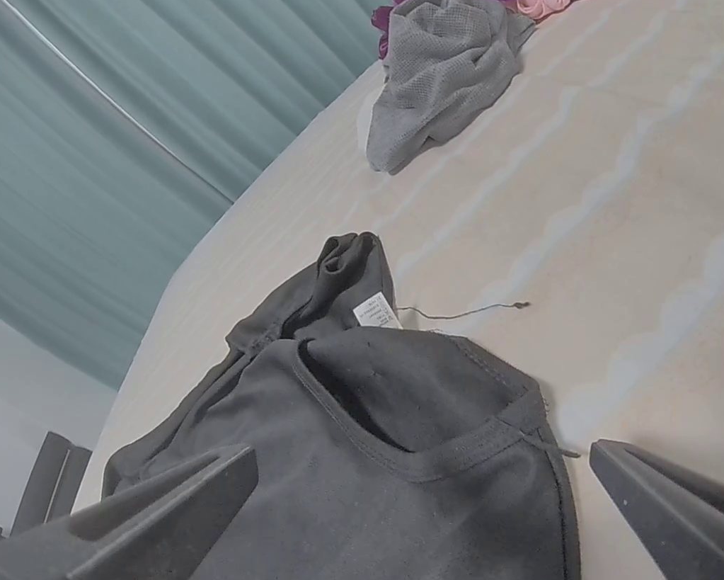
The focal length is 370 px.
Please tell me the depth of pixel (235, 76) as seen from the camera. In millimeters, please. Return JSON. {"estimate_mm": 1319}
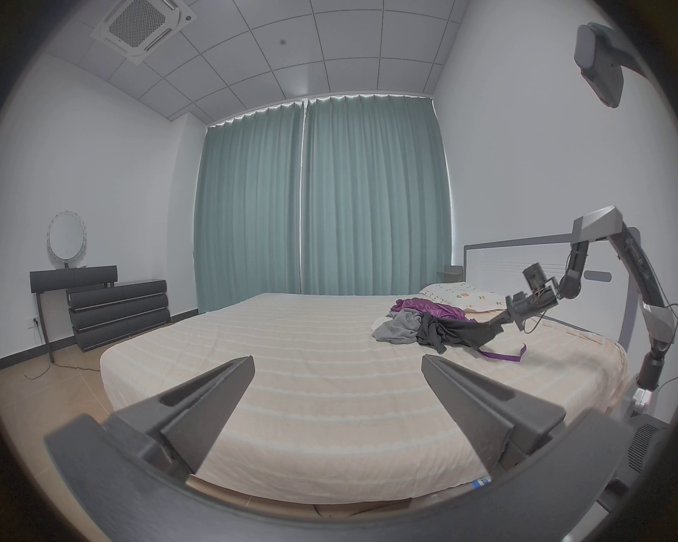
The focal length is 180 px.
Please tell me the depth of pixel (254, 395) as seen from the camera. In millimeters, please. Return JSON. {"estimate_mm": 371}
